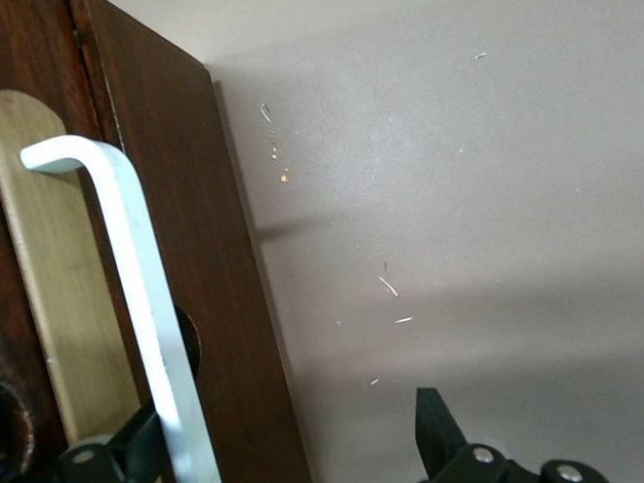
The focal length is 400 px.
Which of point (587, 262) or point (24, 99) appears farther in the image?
point (587, 262)

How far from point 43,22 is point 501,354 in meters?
0.284

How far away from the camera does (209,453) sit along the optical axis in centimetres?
13.2

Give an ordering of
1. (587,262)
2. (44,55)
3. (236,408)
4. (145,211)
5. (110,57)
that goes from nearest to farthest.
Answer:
(145,211) < (44,55) < (110,57) < (236,408) < (587,262)

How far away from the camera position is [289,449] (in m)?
0.250

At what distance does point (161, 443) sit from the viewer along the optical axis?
0.426ft

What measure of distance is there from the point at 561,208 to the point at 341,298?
5.65 inches

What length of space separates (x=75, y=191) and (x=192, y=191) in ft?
0.232

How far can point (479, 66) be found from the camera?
9.19 inches

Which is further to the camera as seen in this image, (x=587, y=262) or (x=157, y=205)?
(x=587, y=262)

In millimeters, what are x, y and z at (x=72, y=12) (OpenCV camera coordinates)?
(-108, -99, 174)

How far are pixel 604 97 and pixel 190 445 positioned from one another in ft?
0.861

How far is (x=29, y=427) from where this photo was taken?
0.114 metres

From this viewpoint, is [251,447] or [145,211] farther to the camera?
[251,447]

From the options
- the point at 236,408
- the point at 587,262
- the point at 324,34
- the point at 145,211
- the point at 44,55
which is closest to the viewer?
the point at 145,211

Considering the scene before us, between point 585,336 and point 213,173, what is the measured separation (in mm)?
241

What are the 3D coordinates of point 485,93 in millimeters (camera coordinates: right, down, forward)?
(97, -87, 234)

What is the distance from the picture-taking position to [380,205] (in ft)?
0.838

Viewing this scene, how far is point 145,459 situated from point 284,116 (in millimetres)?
212

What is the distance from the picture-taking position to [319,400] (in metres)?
0.277

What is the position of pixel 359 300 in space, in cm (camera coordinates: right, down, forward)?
(2.5, 4.0, 26.4)

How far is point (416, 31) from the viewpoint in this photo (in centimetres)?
24.1

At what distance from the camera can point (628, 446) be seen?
22.7 centimetres
